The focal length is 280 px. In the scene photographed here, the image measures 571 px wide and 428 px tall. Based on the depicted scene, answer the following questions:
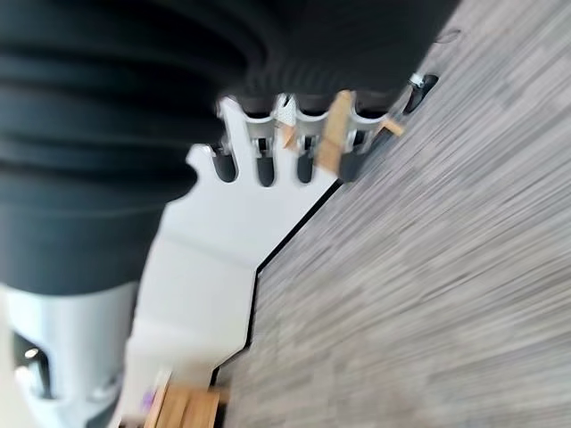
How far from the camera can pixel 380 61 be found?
7.4 centimetres

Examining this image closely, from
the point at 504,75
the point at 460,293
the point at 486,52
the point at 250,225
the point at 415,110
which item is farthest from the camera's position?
the point at 250,225

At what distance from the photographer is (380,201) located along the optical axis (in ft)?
3.874

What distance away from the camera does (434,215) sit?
0.905m

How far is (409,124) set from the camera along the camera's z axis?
121.8 cm

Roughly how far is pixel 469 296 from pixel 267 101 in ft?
2.632

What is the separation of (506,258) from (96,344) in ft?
2.786

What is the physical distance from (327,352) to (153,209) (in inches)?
45.44

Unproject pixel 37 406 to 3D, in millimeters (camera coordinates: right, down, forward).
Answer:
(-63, 48, 75)

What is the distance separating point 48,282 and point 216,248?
2.021m

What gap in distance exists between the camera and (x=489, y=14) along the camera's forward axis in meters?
1.046

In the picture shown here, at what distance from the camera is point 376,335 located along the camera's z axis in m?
0.915

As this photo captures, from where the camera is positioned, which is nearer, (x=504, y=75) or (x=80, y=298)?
(x=80, y=298)

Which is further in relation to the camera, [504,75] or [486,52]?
[486,52]

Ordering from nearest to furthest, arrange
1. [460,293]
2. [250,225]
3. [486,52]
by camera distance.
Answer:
[460,293] < [486,52] < [250,225]

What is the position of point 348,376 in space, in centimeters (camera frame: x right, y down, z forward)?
(25.6, 50.1, 94.8)

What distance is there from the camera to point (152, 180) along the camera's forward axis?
0.207ft

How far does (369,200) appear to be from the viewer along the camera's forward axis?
1259 mm

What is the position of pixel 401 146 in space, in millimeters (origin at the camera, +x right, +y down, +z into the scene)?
(553, -347, 1211)

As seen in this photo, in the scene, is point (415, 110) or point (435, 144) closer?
point (435, 144)

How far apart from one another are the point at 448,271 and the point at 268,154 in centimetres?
81.0

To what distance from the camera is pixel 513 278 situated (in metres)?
0.641

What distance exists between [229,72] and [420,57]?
0.178ft
